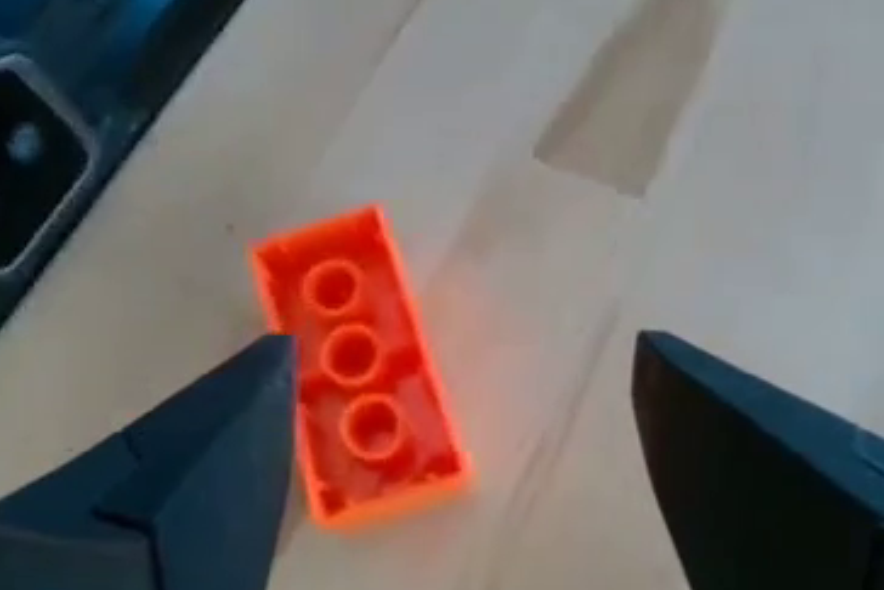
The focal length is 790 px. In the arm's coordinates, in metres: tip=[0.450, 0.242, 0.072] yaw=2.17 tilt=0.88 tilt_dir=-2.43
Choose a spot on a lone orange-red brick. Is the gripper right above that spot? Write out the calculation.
Lone orange-red brick: at (355, 394)
Going straight down, the gripper lands at: (490, 477)
Error right in the picture ~ -0.027 m
Error up in the picture ~ 0.014 m
Picture right, in the arm's axes = (cos(yaw), sin(yaw)) = (cos(2.17), sin(2.17)) = (-0.564, 0.826)
Picture up, in the arm's axes = (-sin(yaw), cos(yaw)) = (-0.826, -0.564)
Move = error right * picture right + error up * picture up = -0.027 * (-0.564, 0.826) + 0.014 * (-0.826, -0.564) = (0.004, -0.030) m
Target = tip + move = (0.450, 0.242) + (0.004, -0.030) = (0.454, 0.212) m
Length of the move = sqrt(0.004**2 + (-0.030)**2) = 0.030 m
Lined up (within 0.02 m)? 0.030 >= 0.02, so no
